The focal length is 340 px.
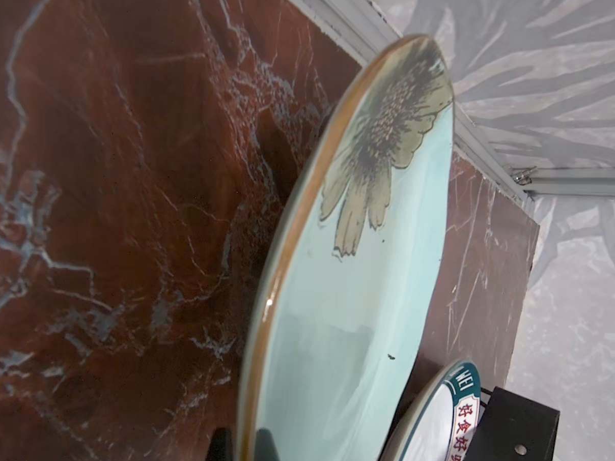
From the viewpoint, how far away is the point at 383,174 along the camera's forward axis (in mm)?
161

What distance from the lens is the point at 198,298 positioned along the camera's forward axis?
0.403ft

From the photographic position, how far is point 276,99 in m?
0.144

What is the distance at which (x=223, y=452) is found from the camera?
0.254ft

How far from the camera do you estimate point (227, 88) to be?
0.125m

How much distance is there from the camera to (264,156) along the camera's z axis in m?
0.142

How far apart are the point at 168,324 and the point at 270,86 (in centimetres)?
9.6

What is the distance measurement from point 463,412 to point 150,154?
35.5 cm

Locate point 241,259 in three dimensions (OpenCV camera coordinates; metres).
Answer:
(-0.028, 0.011, 0.137)

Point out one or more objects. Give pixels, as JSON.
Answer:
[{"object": "pale green plate", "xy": [343, 321]}]

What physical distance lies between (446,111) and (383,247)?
0.067 meters

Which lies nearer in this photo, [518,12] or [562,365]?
[518,12]

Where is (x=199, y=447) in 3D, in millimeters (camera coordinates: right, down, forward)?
(-45, 84, 130)

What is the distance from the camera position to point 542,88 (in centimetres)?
36.5

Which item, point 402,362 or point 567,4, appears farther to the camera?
point 567,4

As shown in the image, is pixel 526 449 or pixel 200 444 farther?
pixel 526 449

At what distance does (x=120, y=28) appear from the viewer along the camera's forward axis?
0.095m
